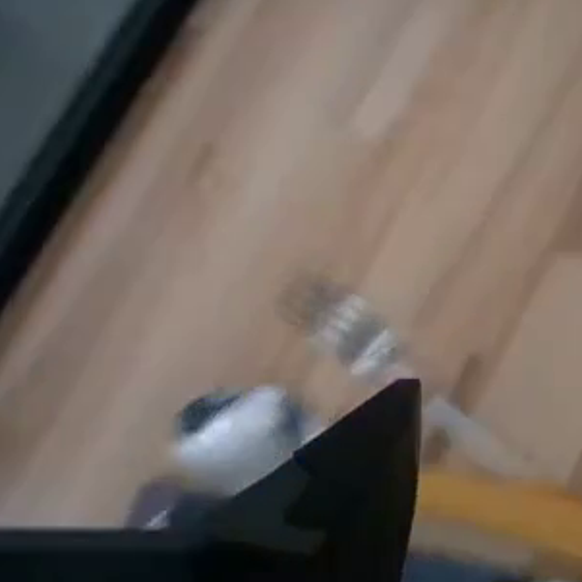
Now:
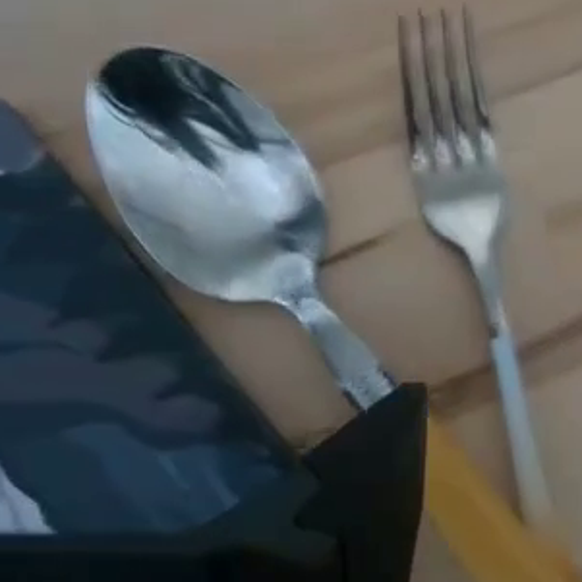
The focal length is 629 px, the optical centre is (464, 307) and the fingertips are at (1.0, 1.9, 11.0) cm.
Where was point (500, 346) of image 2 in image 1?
[436, 401]
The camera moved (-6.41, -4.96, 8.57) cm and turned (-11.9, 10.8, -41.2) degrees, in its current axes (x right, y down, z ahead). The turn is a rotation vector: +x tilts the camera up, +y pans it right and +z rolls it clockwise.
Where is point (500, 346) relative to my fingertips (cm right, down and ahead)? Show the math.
In image 1: (436, 401)
Lens distortion: small
Without the rotation = (436, 401) rotated by (11.9, -10.8, 41.2) degrees = (314, 196)
Disparity in x = 314 - 500 = -186 px
Pixels from centre = 314 - 464 = -150 px
Depth = (focal length * move right - pixels from centre * move ahead) / disparity = (629 * (-6.41) - (-150) * 8.57) / (-186) = (-4031.89 - (-1285.5)) / (-186) = -2746.39 / (-186) = 14.8 cm
Right of the camera = (x - centre x) * depth / focal length = (500 - 464) * 14.8 / 629 = 0.8 cm
Down from the camera = (y - centre y) * depth / focal length = (346 - 307) * 14.8 / 629 = 0.9 cm
From the fingertips = (right, down, depth) - fingertips = (0.8, 0.9, 14.8) - (1.0, 1.9, 11.0) = (-0.2, -1.0, 3.8) cm
Would closing now pinch that exact spot? no
